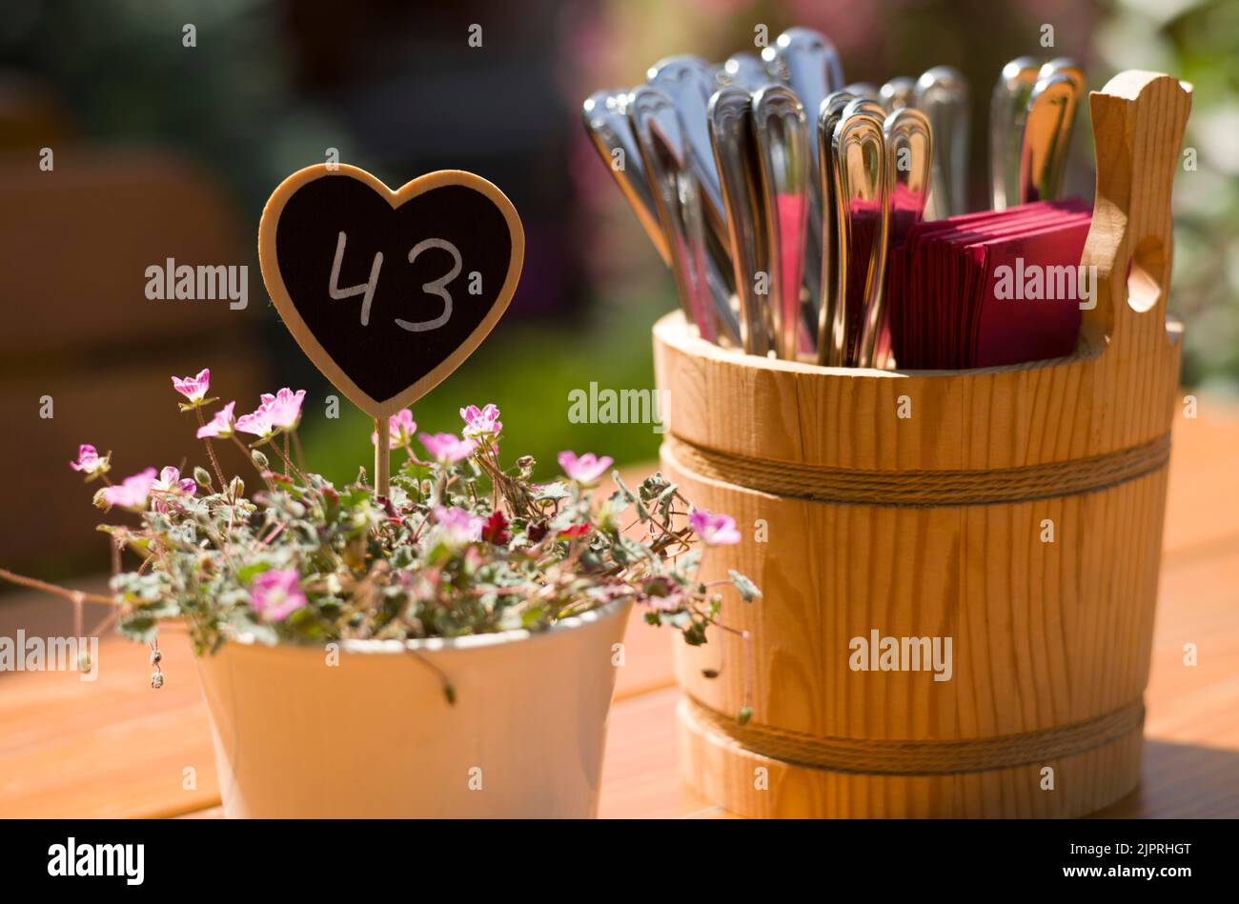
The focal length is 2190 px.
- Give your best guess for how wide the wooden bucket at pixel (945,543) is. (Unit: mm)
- 161 millimeters.
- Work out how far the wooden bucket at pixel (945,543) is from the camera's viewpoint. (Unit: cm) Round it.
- 61 centimeters.
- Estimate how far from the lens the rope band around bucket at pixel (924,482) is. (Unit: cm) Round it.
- 61 centimeters.
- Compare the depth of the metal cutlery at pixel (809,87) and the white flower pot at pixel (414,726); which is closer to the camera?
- The white flower pot.
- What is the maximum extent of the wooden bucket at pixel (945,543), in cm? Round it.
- 24 centimeters.
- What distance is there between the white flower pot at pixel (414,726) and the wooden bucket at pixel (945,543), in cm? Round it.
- 16 centimeters.
